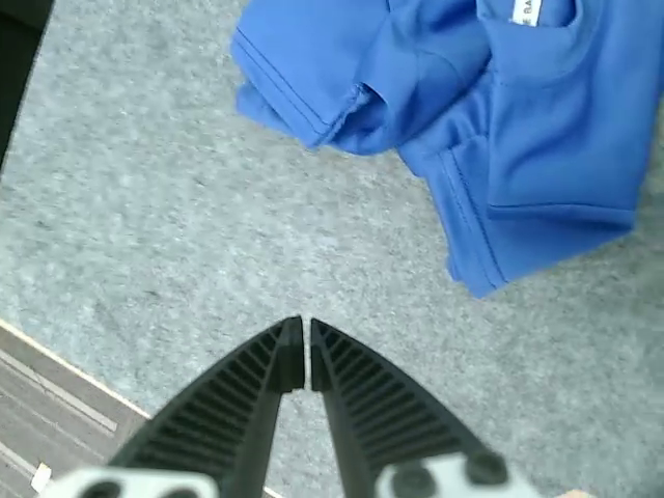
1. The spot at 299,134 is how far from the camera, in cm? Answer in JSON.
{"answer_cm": 26.8}
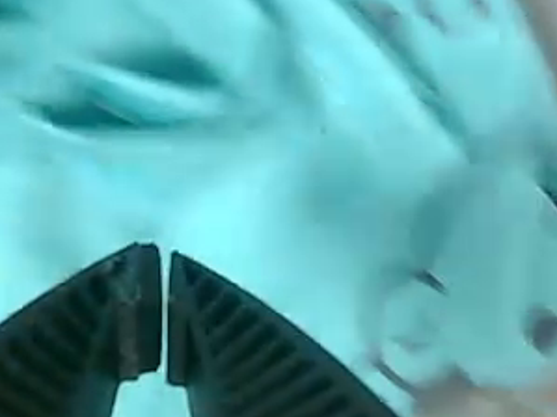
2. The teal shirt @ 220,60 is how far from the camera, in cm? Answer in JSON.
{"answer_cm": 18.1}
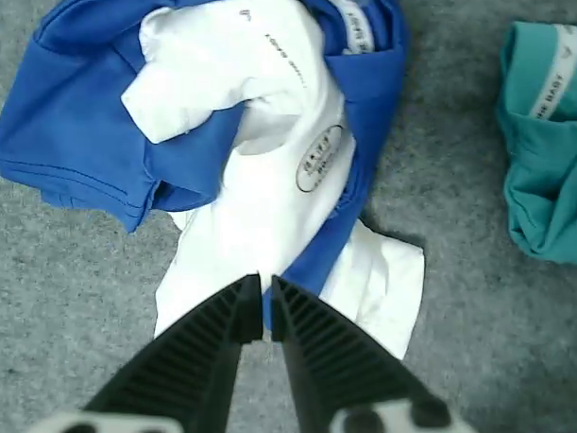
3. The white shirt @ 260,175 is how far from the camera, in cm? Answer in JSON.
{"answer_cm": 18.0}
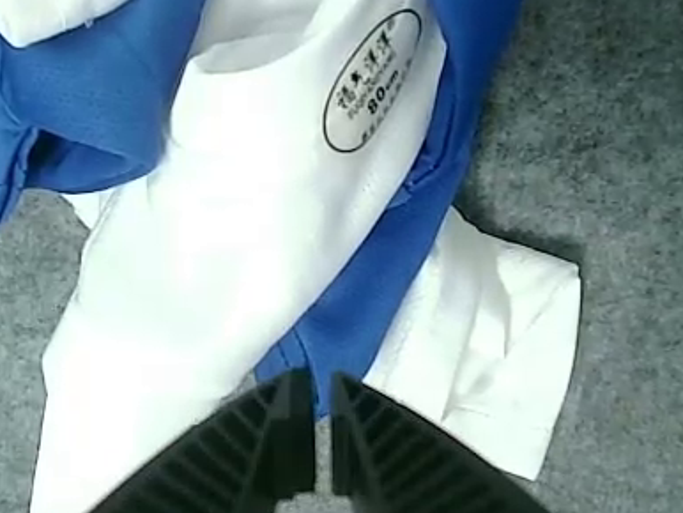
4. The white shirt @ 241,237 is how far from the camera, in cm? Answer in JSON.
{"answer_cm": 17.4}
